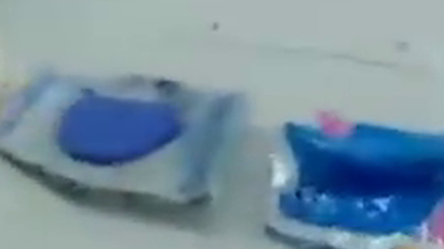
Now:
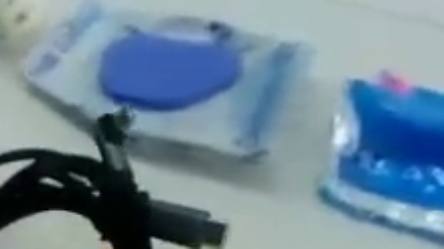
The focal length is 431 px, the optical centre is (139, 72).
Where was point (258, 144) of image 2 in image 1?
[202, 189]
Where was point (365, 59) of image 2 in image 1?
[307, 99]
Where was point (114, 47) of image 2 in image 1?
[71, 108]
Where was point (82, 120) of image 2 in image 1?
[41, 176]
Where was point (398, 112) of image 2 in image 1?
[333, 149]
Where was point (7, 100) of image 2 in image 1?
out of view
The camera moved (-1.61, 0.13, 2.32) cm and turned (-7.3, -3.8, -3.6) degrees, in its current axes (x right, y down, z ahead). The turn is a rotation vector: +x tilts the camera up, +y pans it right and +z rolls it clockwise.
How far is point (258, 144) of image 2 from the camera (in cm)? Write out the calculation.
Match in image 1: (202, 189)
Lens distortion: too large to triangulate
Depth ≈ 22.3 cm
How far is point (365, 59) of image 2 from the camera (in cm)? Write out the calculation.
Match in image 1: (307, 99)
Lens distortion: too large to triangulate
Depth ≈ 28.6 cm
